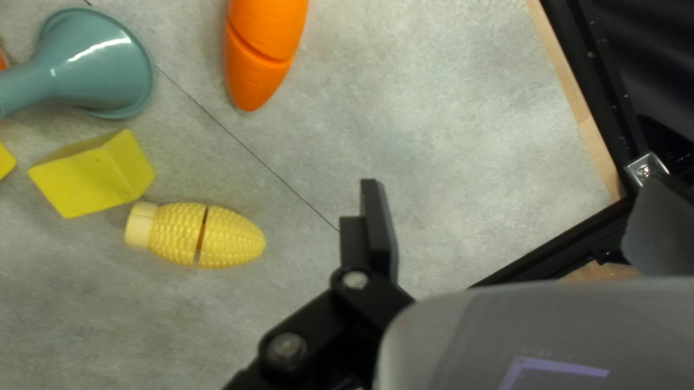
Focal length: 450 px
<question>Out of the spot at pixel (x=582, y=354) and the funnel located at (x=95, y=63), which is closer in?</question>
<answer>the spot at pixel (x=582, y=354)</answer>
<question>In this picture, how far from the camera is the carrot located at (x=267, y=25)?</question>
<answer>188 mm</answer>
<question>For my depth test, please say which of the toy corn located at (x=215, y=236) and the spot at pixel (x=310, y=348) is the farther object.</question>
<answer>the toy corn located at (x=215, y=236)</answer>
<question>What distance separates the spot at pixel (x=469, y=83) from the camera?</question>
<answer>251 mm</answer>
